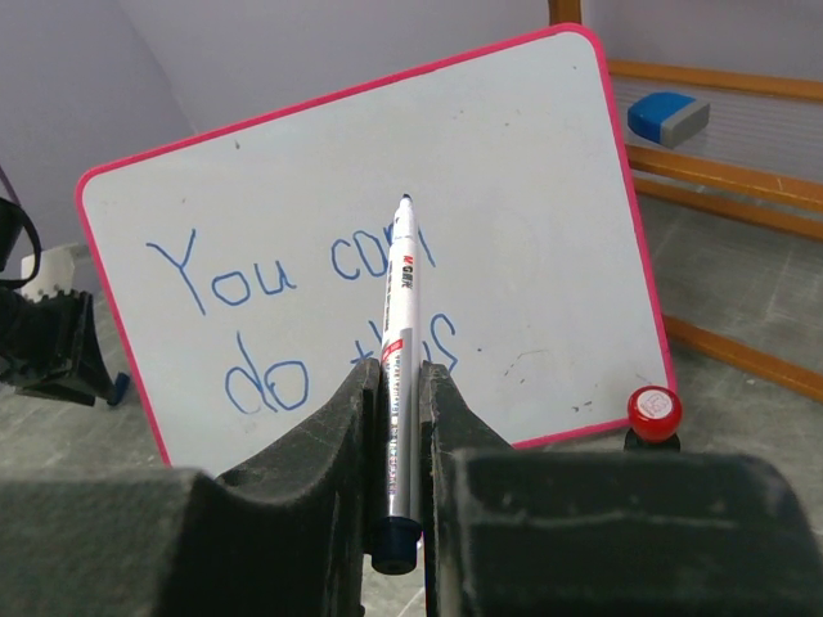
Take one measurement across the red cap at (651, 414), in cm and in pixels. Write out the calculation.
Physical size ≈ 3.4 cm
Opposite edges: (629, 414), (682, 414)
Size in the image = 682 - 629 = 53 px
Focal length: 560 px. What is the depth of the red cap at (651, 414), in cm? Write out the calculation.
Distance = focal length × physical size / size in the image = 560 × 3.4 / 53 = 35.9 cm
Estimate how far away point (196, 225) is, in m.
0.433
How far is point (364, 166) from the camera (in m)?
0.416
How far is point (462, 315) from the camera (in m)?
0.427
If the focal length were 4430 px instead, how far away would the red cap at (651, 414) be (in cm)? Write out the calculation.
Distance = focal length × physical size / size in the image = 4430 × 3.4 / 53 = 284.2 cm
